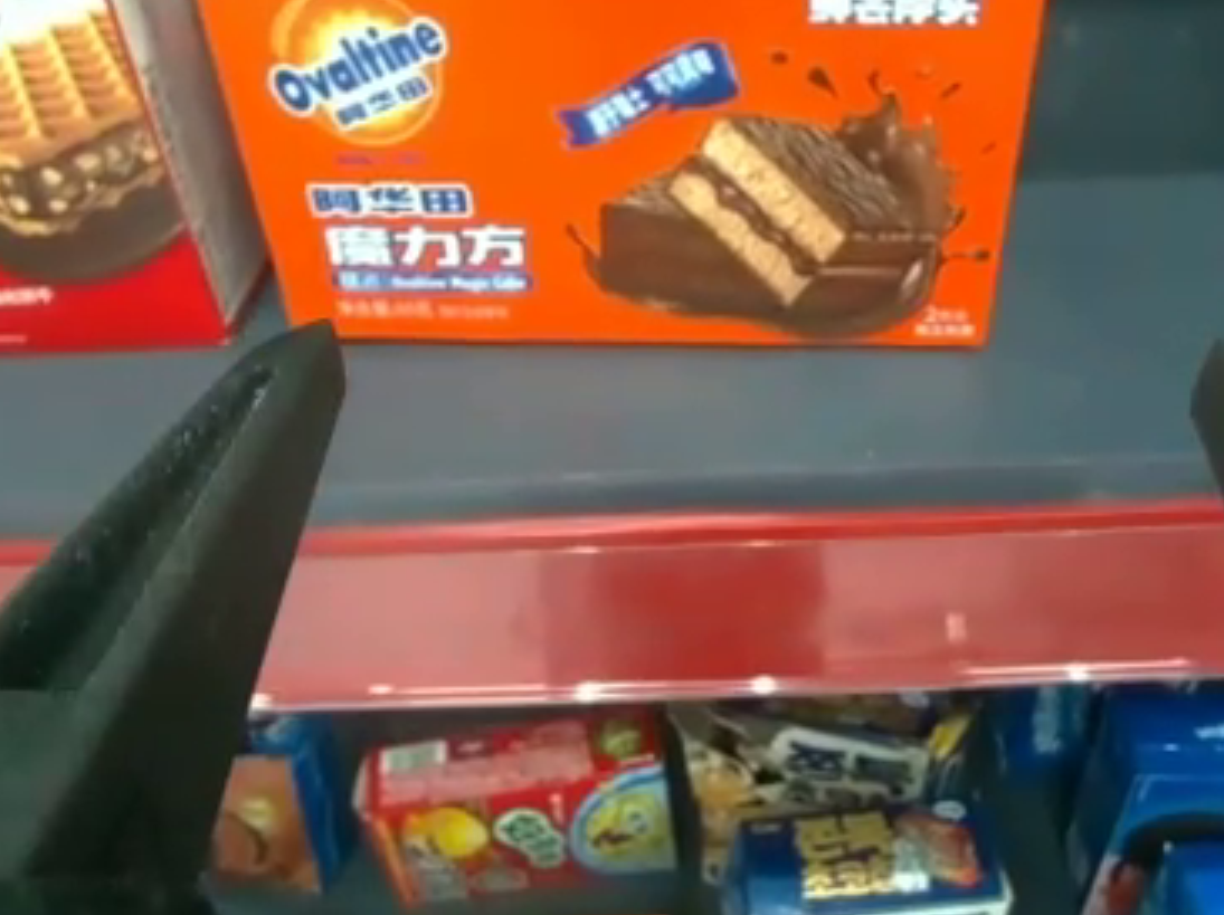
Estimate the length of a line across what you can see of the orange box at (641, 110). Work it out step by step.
Physical size ≈ 16.2 cm
Edge pixels: (233, 110), (1024, 110)
Size in pixels = 1024 − 233 = 791 px
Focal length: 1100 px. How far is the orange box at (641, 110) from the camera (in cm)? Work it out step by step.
Distance = focal length × physical size / size in pixels = 1100 × 16.2 / 791 = 22.5 cm
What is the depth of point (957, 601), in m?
0.22
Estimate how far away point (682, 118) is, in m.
0.22
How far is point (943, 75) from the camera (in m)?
0.22
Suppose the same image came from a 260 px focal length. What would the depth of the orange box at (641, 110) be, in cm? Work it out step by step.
Distance = focal length × physical size / size in pixels = 260 × 16.2 / 791 = 5.3 cm
